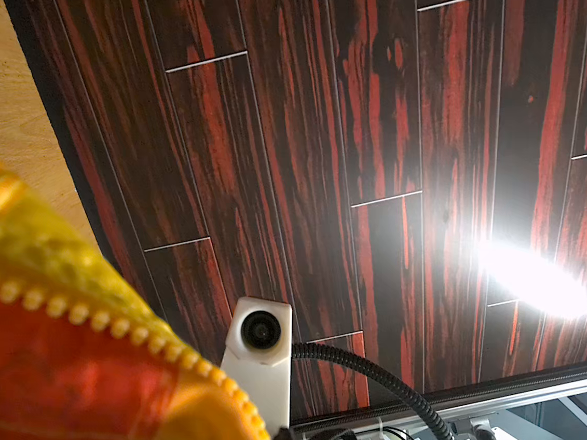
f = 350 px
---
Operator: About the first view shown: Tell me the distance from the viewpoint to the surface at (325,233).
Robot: The distance between the lens and the surface at (325,233) is 0.559 meters.
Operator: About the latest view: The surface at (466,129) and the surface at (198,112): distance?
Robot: Between the surface at (466,129) and the surface at (198,112), the distance is 0.381 meters.
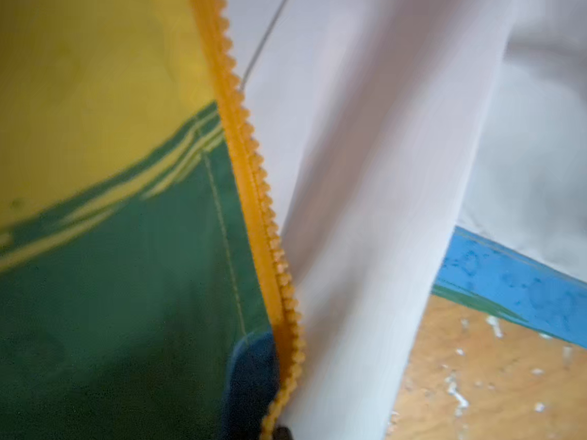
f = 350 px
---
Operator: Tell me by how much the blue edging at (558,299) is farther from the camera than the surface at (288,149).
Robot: The blue edging at (558,299) sits deeper in the scene than the surface at (288,149), by 0.055 meters.
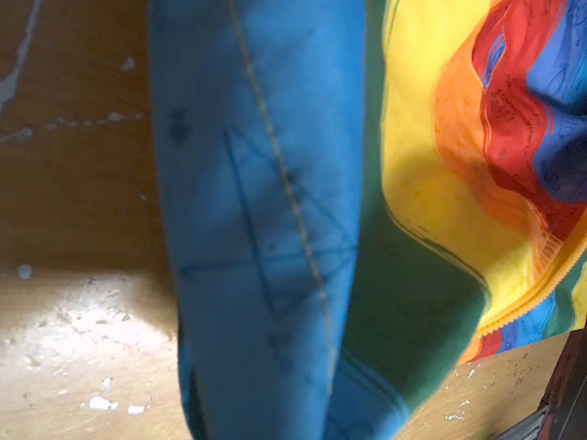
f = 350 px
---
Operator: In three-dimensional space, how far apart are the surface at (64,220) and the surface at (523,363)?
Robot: The Euclidean distance from the surface at (64,220) to the surface at (523,363) measures 0.569 meters.
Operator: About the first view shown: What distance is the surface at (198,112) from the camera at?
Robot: The surface at (198,112) is at a depth of 0.483 meters.
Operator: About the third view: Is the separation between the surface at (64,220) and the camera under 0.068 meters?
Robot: No.
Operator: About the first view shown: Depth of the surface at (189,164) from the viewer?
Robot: From the look of it, the surface at (189,164) is 0.502 meters from the camera.
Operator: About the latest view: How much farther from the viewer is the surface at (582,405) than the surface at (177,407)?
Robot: Seen from the camera, the surface at (582,405) lies further off than the surface at (177,407) by about 0.502 meters.
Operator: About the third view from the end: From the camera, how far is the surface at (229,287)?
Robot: Seen from the camera, the surface at (229,287) lies at a depth of 0.569 meters.
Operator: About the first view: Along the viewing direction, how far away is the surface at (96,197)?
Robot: The depth of the surface at (96,197) is 0.497 meters.
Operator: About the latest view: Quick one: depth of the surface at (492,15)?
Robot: The surface at (492,15) lies at roughly 0.184 meters from the camera.
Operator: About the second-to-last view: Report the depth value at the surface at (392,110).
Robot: The surface at (392,110) sits 0.098 meters from the camera.
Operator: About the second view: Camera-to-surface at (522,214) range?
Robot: The estimated depth of the surface at (522,214) from the camera is 0.133 meters.
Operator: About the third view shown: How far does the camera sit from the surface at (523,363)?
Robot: The surface at (523,363) sits 0.487 meters from the camera.
